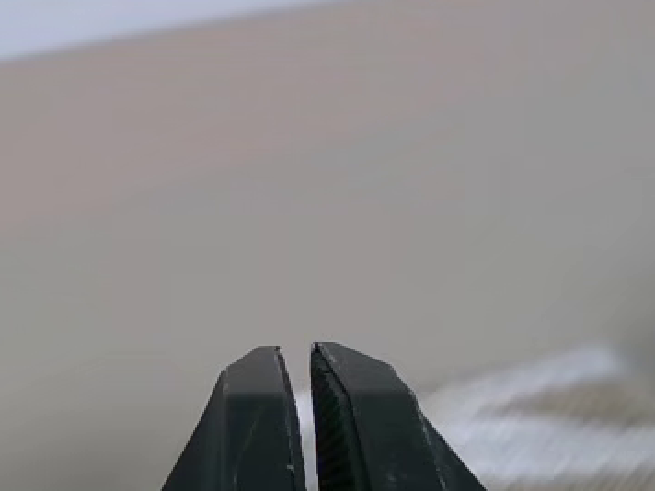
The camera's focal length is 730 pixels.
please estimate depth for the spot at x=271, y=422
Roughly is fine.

7 centimetres.

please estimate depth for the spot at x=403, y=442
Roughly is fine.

7 centimetres.

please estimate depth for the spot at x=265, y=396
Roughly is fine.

8 centimetres.

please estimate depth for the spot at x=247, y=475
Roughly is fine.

7 centimetres.

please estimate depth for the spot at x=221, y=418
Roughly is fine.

7 centimetres.

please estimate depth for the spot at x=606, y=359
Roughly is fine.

26 centimetres.

